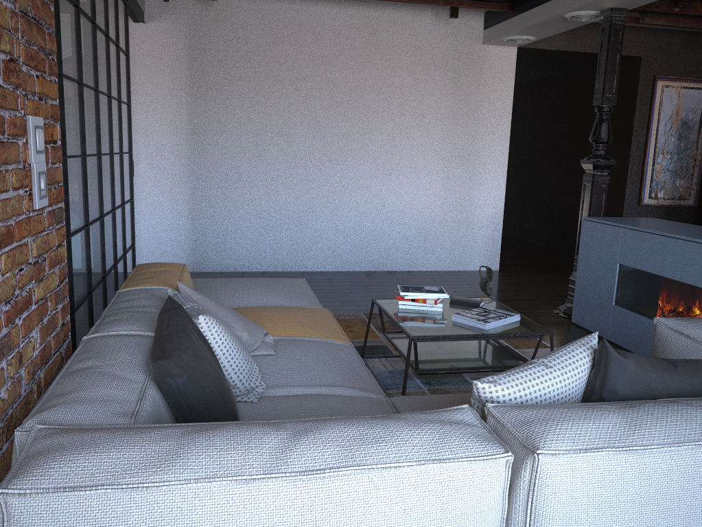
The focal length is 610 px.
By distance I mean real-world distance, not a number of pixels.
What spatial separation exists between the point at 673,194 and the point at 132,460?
7.38 m

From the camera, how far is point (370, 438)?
132 centimetres

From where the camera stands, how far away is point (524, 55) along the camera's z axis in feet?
23.1

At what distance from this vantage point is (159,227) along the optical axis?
19.9 feet

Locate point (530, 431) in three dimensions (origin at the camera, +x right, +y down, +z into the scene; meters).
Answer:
(0.41, 0.38, 1.38)

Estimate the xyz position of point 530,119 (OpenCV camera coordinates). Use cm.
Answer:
(272, -218, 925)

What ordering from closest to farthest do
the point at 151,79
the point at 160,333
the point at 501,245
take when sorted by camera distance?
the point at 160,333
the point at 151,79
the point at 501,245

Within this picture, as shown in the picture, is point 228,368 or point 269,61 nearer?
point 228,368

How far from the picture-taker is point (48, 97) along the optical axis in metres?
1.88

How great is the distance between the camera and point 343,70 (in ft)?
20.2

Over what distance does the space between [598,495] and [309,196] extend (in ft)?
17.1

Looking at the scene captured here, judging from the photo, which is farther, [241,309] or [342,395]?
[241,309]

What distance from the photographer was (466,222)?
673 cm

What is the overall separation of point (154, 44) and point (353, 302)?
122 inches

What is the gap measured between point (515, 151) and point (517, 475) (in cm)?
894

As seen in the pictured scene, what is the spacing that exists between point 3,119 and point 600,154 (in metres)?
4.36

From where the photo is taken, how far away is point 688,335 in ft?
7.54

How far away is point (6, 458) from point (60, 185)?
915 millimetres

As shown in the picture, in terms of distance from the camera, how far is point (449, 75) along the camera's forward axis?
20.9ft

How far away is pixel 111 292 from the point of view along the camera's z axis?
160 inches

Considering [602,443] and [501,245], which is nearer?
[602,443]

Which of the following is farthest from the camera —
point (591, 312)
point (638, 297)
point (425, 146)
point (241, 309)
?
point (425, 146)

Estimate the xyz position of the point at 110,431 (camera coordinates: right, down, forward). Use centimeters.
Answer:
(-51, 35, 128)
